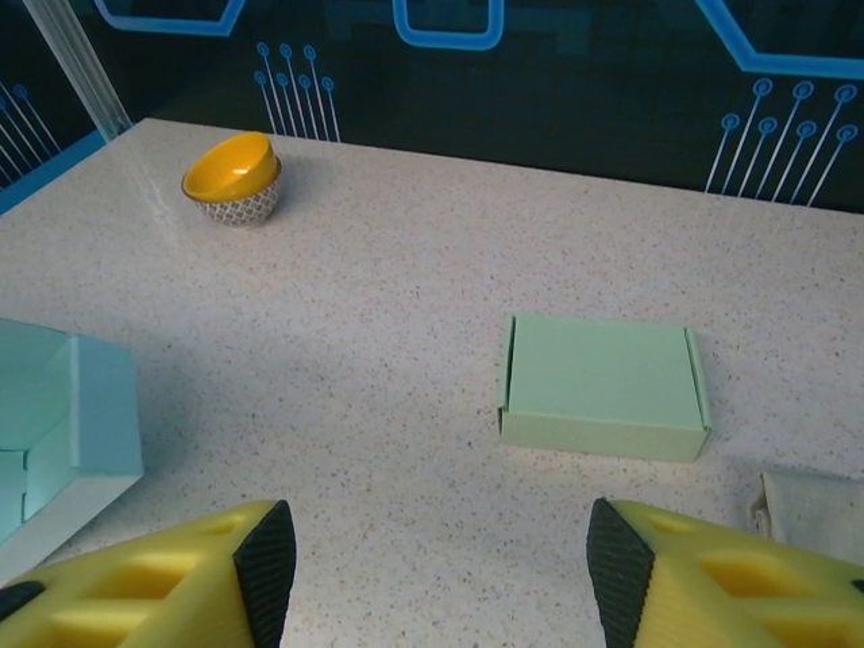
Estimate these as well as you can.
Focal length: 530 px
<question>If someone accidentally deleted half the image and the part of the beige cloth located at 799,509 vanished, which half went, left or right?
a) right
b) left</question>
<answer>a</answer>
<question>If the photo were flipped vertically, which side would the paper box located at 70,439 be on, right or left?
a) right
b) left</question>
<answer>b</answer>
